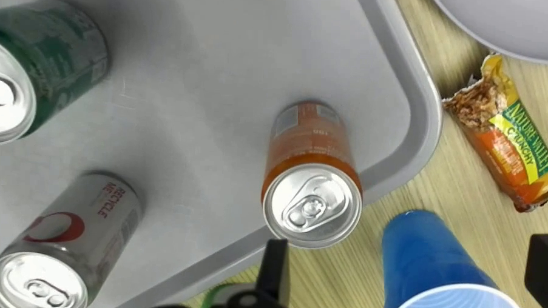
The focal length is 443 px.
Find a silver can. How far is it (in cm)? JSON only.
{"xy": [69, 245], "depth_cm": 25.9}
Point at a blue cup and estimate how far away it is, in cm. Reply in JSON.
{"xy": [427, 264], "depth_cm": 29.6}
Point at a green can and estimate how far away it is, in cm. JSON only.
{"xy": [12, 76], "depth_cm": 19.9}
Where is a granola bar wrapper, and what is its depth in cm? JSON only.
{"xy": [509, 136], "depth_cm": 31.5}
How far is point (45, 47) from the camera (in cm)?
21.7
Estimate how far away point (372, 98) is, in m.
0.320
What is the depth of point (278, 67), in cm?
30.4
